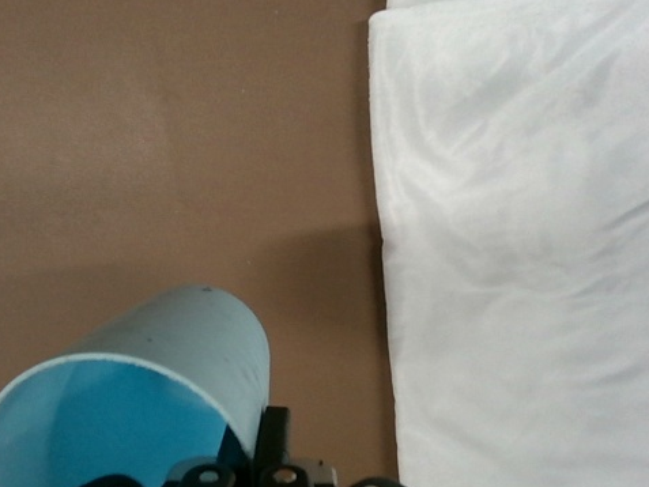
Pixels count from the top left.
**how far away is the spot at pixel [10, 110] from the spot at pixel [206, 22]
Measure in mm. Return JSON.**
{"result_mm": 119}

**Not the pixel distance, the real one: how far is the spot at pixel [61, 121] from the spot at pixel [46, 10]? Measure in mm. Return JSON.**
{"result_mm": 57}

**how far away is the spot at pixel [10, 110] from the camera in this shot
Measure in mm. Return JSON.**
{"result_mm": 281}

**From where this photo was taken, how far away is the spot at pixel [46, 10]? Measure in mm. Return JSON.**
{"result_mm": 270}

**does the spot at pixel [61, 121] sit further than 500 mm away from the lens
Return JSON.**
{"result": false}

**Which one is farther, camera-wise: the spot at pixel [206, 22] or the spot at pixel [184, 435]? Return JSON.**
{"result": "spot at pixel [206, 22]"}

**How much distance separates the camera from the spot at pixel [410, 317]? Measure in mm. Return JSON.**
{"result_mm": 298}

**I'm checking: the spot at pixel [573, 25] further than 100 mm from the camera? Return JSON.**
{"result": true}

